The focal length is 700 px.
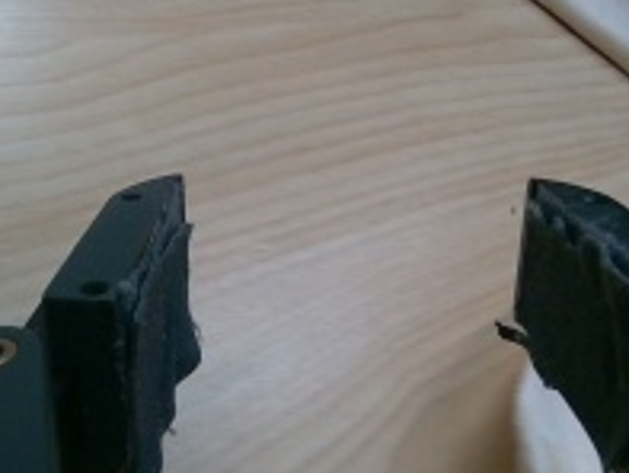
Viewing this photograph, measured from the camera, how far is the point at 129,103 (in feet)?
0.55

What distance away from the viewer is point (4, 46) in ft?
0.54

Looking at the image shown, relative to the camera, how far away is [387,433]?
5.57 inches

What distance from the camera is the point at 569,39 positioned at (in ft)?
0.95

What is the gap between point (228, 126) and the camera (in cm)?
17.7

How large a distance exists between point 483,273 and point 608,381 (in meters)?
0.10

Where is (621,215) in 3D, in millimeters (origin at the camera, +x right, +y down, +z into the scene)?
(40, -3, 91)

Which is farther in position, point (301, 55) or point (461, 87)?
point (461, 87)

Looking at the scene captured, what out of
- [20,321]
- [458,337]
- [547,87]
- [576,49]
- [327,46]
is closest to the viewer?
[20,321]

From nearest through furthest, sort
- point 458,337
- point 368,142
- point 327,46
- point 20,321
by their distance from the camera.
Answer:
point 20,321, point 458,337, point 368,142, point 327,46

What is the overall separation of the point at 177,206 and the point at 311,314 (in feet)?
0.20

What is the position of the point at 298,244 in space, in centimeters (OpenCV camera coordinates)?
(-0.4, 0.2, 16.2)

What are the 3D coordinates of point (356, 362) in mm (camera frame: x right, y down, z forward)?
(9, 27, 149)

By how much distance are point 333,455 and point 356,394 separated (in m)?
0.01

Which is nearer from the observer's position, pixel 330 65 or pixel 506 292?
pixel 506 292

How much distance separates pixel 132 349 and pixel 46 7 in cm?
13.6

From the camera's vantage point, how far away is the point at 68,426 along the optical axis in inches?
2.89

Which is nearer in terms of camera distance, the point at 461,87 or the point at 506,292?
the point at 506,292

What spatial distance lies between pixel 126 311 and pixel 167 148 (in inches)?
3.83

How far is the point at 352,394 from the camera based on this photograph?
14.3cm

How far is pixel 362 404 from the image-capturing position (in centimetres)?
14.3

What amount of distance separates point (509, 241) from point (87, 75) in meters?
0.12

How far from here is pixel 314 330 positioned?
0.489 feet
